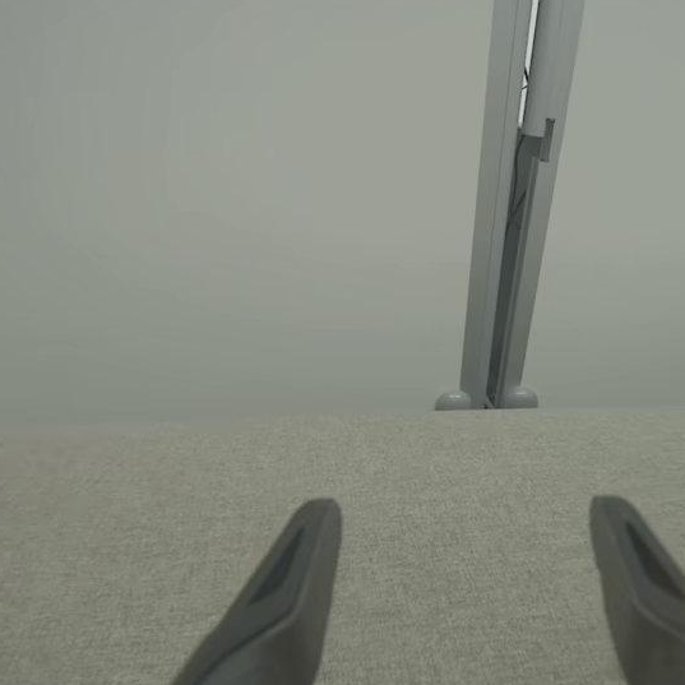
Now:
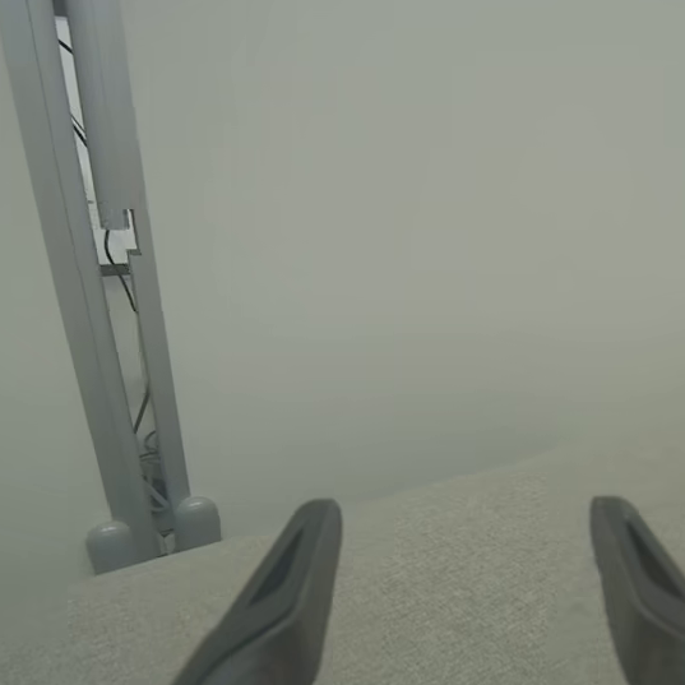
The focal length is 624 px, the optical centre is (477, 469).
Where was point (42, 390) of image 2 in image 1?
[443, 267]
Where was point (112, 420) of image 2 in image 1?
[484, 304]
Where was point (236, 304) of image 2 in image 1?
[607, 218]
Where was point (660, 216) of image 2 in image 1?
out of view
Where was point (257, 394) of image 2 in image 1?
[599, 305]
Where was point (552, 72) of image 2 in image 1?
out of view
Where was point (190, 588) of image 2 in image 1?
[597, 424]
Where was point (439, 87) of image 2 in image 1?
out of view
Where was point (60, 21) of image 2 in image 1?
out of view
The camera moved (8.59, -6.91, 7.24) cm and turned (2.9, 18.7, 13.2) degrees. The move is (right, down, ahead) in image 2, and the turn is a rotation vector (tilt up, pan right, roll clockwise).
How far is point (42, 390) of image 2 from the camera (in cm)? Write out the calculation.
Same point in image 1: (443, 267)
Lens distortion: too large to triangulate
Depth: about 49.9 cm
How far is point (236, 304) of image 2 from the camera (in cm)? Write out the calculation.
Same point in image 1: (607, 218)
Lens distortion: small
Corrected for the turn = (607, 218) rotated by (-2.9, -18.7, -13.2) degrees = (346, 255)
Parallax in x = 346 - 236 = 110 px
Pixels from centre = 346 - 477 = -131 px
Depth = (focal length * move right - pixels from centre * move ahead) / parallax = (624 * 8.59 - (-131) * 7.24) / 110 = (5360.16 - (-948.44)) / 110 = 6308.6 / 110 = 57.4 cm
